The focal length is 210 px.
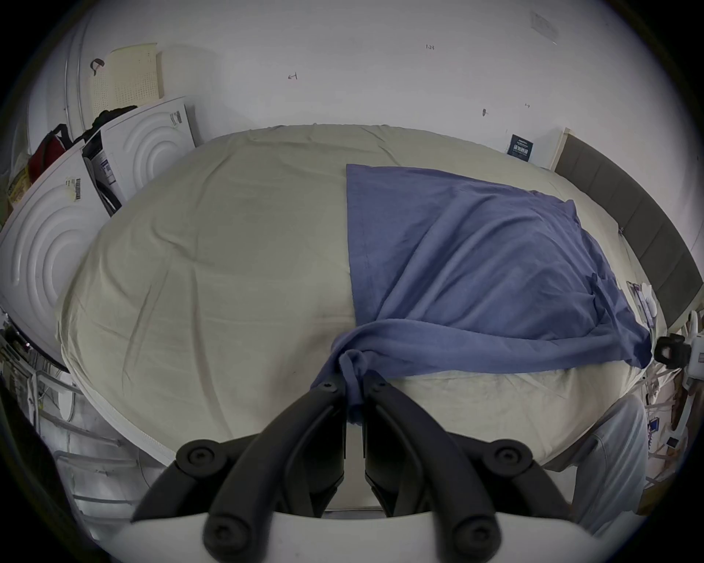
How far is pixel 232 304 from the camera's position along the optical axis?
7.29 inches

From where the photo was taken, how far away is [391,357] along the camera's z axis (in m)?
0.15

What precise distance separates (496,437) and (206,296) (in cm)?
30.6

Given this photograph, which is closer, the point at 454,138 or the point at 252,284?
the point at 252,284

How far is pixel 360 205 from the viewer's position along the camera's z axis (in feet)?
0.94

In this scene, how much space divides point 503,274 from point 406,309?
0.437 ft

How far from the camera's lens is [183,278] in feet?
0.66

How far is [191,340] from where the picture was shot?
157mm

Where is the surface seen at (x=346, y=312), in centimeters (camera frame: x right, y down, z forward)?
(-0.5, 2.7, 18.4)

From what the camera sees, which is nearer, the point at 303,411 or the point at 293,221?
the point at 303,411

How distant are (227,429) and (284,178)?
15.15 inches

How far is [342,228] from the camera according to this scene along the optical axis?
0.835ft

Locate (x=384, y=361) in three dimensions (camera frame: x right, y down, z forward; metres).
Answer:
(0.024, 0.059, 0.145)

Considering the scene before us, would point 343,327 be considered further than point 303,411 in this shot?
Yes

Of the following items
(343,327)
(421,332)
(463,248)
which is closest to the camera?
(421,332)

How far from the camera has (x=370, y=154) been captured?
0.43 metres

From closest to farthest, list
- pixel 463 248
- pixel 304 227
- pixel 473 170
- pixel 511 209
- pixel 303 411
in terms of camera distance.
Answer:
1. pixel 303 411
2. pixel 463 248
3. pixel 304 227
4. pixel 511 209
5. pixel 473 170

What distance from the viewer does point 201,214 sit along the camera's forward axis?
0.28 meters

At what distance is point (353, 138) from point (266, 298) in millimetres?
590

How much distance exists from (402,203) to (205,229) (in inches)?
11.77

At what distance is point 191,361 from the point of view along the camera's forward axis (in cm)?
14.5

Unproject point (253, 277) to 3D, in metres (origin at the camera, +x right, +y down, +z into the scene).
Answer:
(-0.105, -0.005, 0.206)
